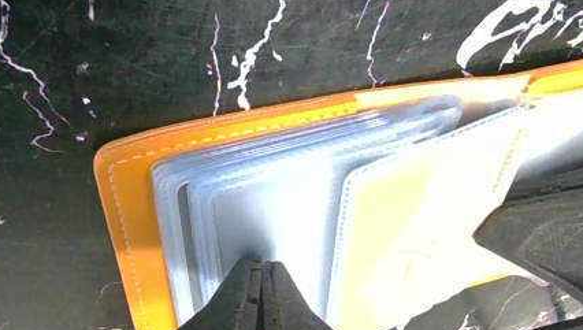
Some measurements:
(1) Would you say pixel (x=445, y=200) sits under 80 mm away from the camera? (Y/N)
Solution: N
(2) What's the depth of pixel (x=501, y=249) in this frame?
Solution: 175 mm
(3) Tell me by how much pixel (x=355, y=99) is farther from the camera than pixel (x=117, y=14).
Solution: 34 mm
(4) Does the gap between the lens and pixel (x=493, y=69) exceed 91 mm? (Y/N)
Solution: Y
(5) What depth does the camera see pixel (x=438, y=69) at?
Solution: 136 mm
